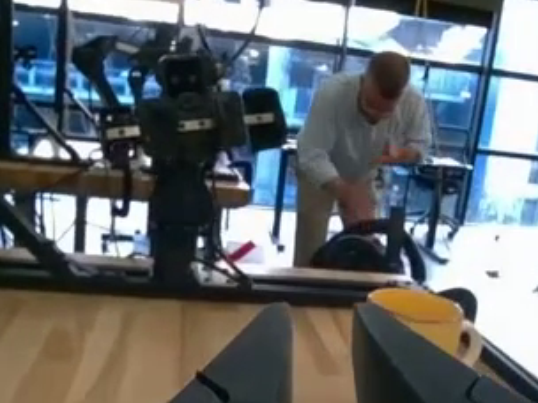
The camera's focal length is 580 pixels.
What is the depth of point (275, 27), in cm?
455.4
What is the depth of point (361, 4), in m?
4.584
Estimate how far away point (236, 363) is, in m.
0.080
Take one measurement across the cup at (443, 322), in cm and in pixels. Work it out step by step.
Actual span ≈ 10.7 cm
Opposite edges: (391, 288), (481, 348)
Apparent span = √((481 − 391)² + (348 − 288)²) = 108 px
